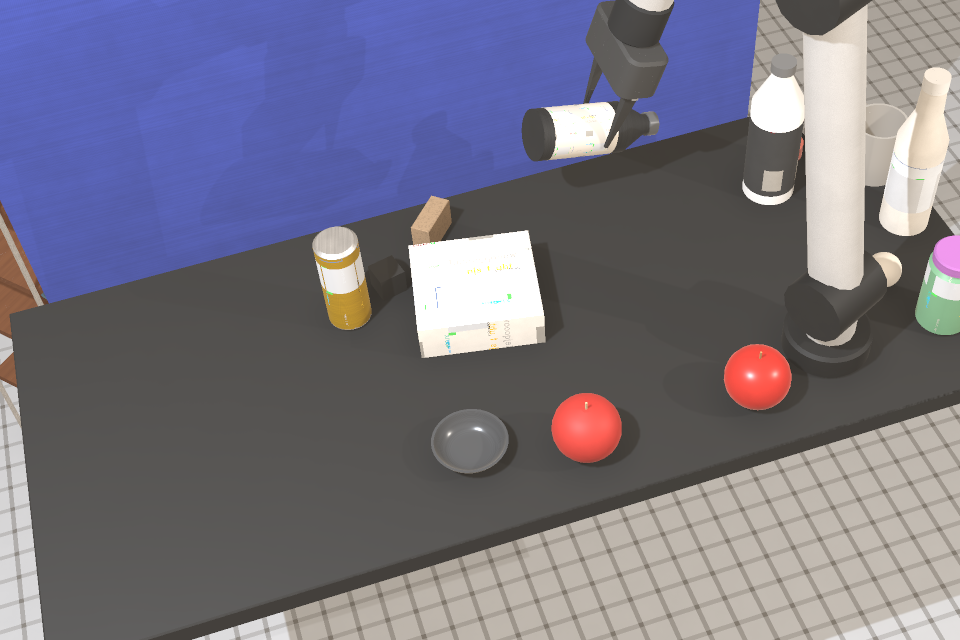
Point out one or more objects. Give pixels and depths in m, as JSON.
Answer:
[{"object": "can", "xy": [342, 277], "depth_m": 1.576}, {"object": "bowl", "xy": [469, 441], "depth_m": 1.528}]

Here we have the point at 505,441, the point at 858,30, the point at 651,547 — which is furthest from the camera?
the point at 651,547

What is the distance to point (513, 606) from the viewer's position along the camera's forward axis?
237.5cm

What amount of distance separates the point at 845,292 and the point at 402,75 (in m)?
0.798

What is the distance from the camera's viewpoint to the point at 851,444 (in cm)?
254.7

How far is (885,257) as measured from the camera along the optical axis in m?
1.613

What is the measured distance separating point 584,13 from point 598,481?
32.30 inches

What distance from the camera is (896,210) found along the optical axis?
1.667m

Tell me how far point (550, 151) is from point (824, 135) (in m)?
0.402

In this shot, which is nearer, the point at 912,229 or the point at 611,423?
the point at 611,423

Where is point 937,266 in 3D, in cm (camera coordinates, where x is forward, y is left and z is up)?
(151.6, -51.4, 6.0)

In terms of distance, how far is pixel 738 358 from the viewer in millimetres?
1505

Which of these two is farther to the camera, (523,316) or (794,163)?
(794,163)

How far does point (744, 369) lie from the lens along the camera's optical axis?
1.493 m

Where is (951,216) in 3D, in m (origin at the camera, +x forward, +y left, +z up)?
(2.910, -1.016, 0.223)

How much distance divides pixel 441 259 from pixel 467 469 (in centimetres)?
28.4

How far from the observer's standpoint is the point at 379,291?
66.03 inches

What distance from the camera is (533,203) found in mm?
1773
